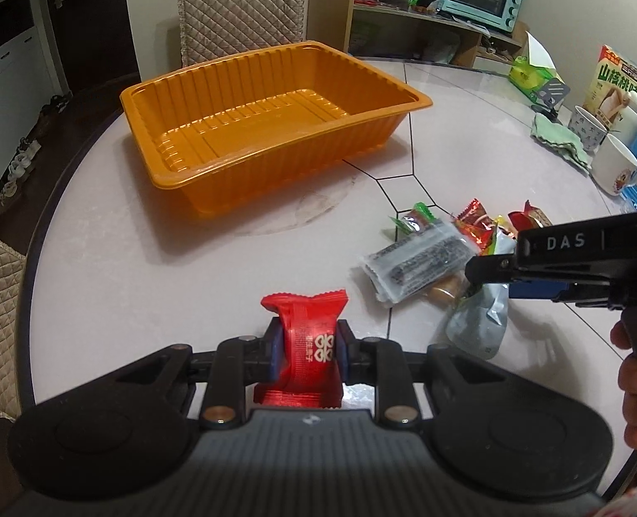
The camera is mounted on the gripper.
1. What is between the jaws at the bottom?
a red wrapped packet
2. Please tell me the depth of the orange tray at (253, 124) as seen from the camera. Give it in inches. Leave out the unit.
13.1
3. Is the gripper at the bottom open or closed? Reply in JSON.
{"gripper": "closed on a red packet"}
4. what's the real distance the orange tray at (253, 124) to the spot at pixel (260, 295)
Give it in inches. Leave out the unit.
8.6
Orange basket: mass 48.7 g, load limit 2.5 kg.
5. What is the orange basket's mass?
The orange basket's mass is 48.7 g.
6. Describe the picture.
A black gripper holds a red packet over a pale tabletop with an empty orange basket, a small pile of wrapped snacks, cups and a second black gripper marked DAS at the right.
